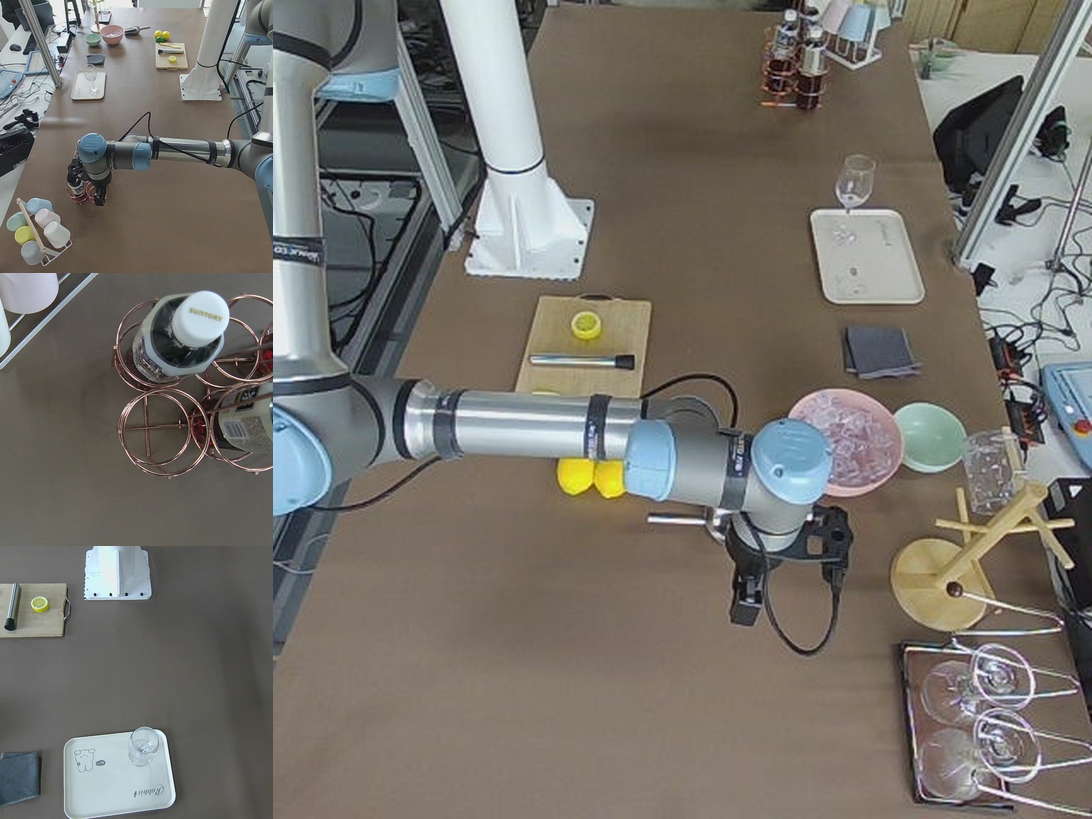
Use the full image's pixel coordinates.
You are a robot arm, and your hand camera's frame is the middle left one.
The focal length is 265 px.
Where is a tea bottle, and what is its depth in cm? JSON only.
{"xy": [179, 335], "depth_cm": 15.8}
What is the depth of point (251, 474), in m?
0.37
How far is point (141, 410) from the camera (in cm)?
37.0
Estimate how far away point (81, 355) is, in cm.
37.2
